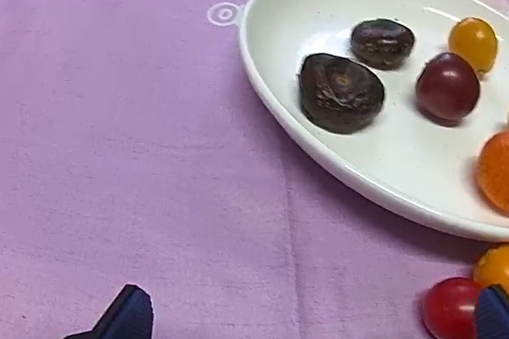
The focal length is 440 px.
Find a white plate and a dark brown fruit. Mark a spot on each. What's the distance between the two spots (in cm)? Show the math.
White plate: pixel (410, 163), depth ≈ 22.3 cm
Dark brown fruit: pixel (340, 93), depth ≈ 21.5 cm
Gap in the image plane ≈ 5.1 cm
Depth gap = 22.3 − 21.5 = 0.8 cm
Distance = √(gap in the image plane² + depth gap²) = √(5.1² + 0.8²) = 5.2 cm
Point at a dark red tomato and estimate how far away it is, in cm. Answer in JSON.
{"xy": [450, 303], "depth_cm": 15.7}
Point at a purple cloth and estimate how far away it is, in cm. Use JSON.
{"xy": [49, 131], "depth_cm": 19.1}
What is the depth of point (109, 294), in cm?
15.1
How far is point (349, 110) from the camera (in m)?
0.21
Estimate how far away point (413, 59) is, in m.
0.29
